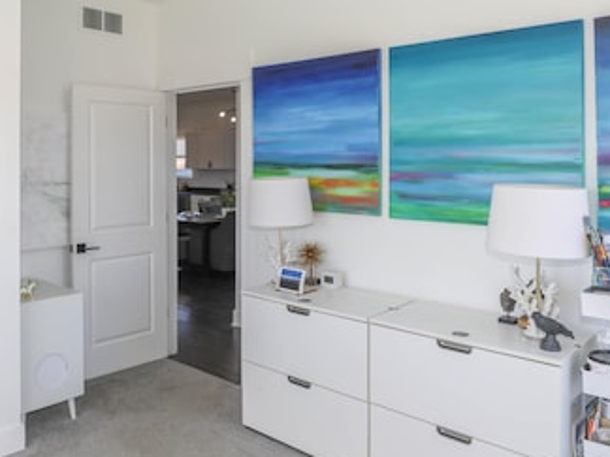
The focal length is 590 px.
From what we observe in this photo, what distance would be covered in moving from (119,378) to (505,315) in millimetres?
2527

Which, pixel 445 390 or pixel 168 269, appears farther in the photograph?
pixel 168 269

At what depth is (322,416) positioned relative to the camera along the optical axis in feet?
10.1

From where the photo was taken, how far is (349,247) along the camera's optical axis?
3.52 meters

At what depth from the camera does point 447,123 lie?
3.08m

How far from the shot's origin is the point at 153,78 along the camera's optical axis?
173 inches

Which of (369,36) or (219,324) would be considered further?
(219,324)

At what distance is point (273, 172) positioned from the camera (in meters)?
3.78

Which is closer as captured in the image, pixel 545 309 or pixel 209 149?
pixel 545 309

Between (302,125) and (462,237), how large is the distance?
1133 millimetres

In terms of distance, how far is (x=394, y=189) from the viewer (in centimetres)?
329

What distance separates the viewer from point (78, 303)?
11.0 ft

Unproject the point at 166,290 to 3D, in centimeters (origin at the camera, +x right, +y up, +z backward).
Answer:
(-107, -48, -447)

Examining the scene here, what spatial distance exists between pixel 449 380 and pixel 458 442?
26 cm

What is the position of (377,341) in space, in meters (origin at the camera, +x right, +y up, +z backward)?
(0.31, -0.52, -2.88)

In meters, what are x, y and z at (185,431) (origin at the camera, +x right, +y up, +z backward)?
(-0.68, -1.14, -3.32)

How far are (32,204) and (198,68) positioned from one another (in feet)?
4.89

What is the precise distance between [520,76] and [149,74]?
8.70 ft

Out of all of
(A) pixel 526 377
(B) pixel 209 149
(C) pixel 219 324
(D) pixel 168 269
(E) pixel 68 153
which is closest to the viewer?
(A) pixel 526 377

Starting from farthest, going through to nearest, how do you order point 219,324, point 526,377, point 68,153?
point 219,324
point 68,153
point 526,377

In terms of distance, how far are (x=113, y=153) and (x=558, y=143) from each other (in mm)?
2709

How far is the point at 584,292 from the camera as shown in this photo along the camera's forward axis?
243 centimetres

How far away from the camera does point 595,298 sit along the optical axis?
2402mm
